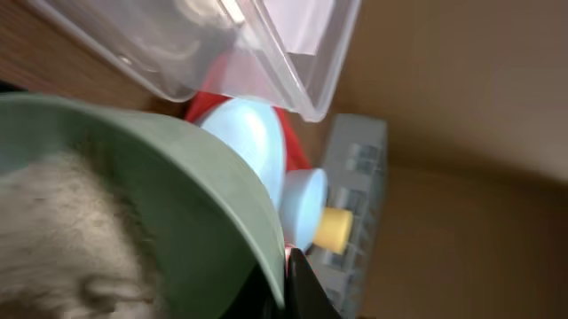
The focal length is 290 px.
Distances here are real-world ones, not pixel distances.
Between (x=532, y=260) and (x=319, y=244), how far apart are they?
68.1cm

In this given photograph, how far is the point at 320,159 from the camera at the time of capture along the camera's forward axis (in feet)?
1.75

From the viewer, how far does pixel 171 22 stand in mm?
180

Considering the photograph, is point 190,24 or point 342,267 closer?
point 190,24

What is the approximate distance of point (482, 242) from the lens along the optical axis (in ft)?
2.64

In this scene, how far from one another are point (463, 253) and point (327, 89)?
860 mm

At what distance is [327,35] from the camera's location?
0.591 feet

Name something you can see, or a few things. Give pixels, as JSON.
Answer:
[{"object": "bowl", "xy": [187, 204]}]

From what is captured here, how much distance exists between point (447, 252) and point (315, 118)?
84.9cm

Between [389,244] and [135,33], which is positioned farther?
[389,244]

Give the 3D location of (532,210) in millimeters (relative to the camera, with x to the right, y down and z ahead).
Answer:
(683, 139, 788)

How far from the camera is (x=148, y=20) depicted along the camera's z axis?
16.7 cm

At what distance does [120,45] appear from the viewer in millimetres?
157

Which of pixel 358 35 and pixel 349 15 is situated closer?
pixel 349 15

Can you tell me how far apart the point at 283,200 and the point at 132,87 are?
0.768ft

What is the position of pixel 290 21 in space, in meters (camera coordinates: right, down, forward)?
(0.004, -0.093, 0.191)

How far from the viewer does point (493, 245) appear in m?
0.80

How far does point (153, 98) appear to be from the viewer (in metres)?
0.18
